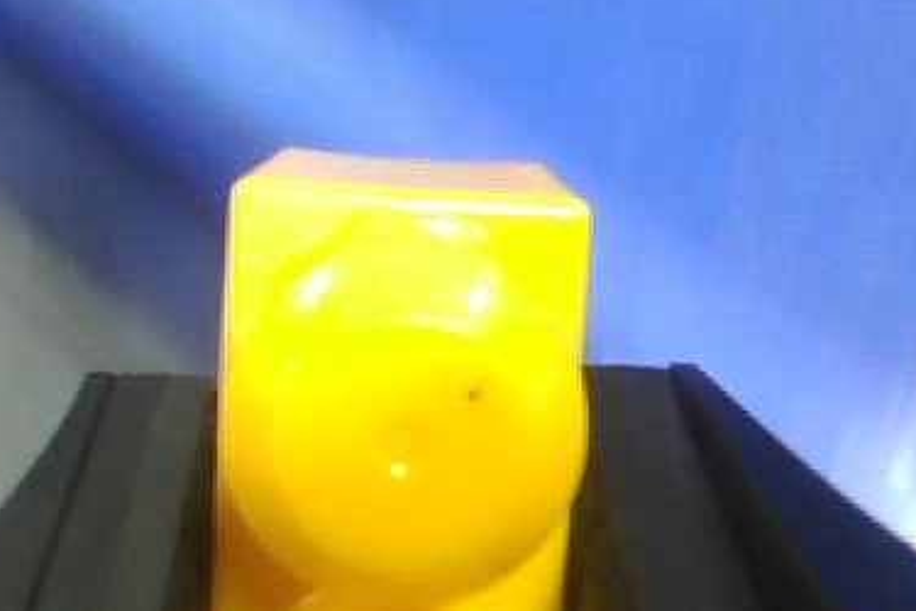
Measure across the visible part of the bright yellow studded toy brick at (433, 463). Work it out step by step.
True size ~ 2.8 cm
Edges: (217, 455), (581, 470)
Size in the image = sqrt((581 - 217)**2 + (470 - 455)**2) = 364 px
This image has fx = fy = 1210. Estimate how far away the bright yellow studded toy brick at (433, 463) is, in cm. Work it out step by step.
Depth = focal length * true size / size in the image = 1210 * 2.8 / 364 = 9.3 cm
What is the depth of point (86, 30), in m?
0.24
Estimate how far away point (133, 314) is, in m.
0.35
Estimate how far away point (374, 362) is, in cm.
8.8
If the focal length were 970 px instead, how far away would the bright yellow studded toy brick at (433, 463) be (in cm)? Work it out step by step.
Depth = focal length * true size / size in the image = 970 * 2.8 / 364 = 7.5 cm
